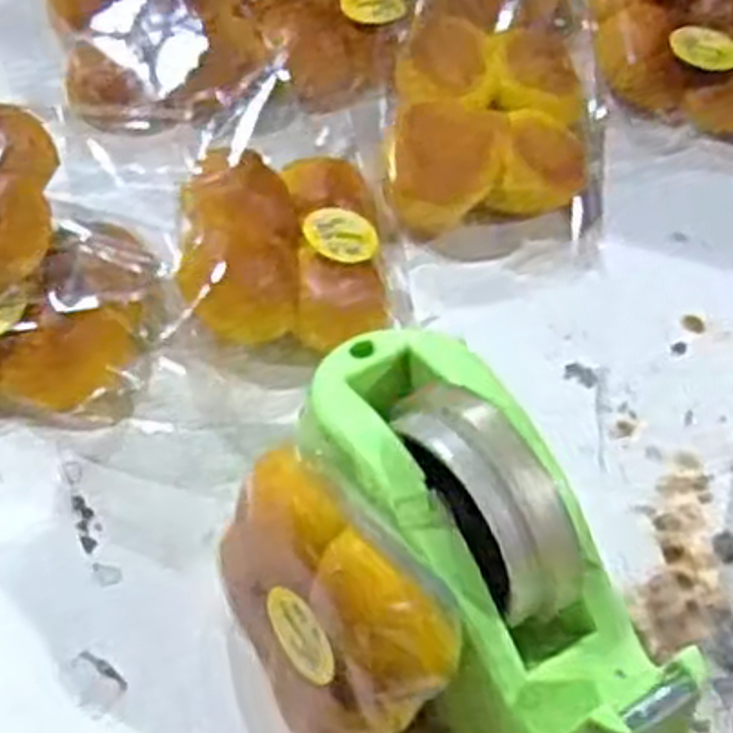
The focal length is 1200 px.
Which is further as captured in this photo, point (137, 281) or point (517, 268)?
point (517, 268)

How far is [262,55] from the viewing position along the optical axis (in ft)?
2.207

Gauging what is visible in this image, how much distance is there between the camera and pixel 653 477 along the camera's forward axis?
1.939 ft

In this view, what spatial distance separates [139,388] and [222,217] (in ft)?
0.309

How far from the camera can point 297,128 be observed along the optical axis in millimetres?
670

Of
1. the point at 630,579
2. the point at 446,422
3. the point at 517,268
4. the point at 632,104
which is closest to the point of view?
the point at 446,422

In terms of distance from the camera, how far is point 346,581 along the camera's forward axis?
1.436 feet

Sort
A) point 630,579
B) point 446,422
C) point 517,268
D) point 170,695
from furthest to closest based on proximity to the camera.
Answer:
point 517,268, point 630,579, point 170,695, point 446,422

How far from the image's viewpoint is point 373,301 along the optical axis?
59.3 cm

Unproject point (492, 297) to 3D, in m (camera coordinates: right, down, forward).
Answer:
(0.065, -0.036, 0.641)

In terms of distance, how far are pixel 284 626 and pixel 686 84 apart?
0.417 metres

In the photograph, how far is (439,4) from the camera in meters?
0.717

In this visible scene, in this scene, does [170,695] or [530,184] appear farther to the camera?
[530,184]

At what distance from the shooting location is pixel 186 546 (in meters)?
0.541

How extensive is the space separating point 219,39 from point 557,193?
0.206 m

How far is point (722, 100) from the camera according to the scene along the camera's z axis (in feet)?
2.346

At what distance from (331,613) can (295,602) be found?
0.058 ft

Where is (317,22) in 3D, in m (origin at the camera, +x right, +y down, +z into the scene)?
(-0.029, -0.200, 0.701)

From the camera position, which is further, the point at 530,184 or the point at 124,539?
the point at 530,184

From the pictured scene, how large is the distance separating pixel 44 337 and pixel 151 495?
90mm

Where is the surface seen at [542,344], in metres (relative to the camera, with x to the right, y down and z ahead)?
(0.089, -0.011, 0.630)

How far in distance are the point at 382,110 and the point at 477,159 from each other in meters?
0.062

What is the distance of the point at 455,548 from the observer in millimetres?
448
